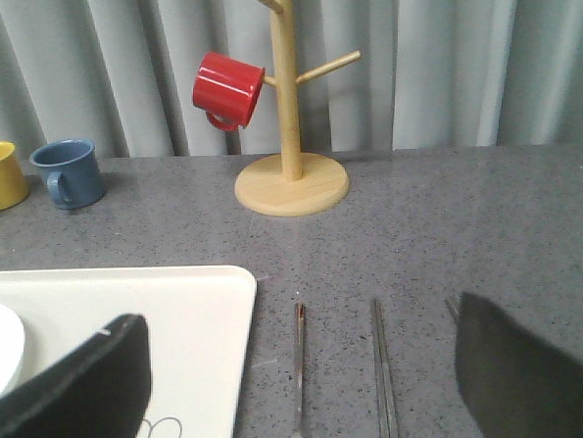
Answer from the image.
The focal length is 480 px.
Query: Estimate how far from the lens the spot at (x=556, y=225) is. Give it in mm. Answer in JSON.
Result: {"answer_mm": 524}
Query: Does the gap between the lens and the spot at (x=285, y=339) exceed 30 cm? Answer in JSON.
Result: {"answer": true}
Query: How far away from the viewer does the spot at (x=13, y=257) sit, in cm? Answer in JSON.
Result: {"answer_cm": 54}
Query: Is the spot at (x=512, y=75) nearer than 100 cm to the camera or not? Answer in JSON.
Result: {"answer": true}
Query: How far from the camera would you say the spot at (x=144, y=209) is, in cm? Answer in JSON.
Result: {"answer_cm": 61}
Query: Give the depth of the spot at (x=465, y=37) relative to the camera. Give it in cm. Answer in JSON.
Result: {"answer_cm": 63}
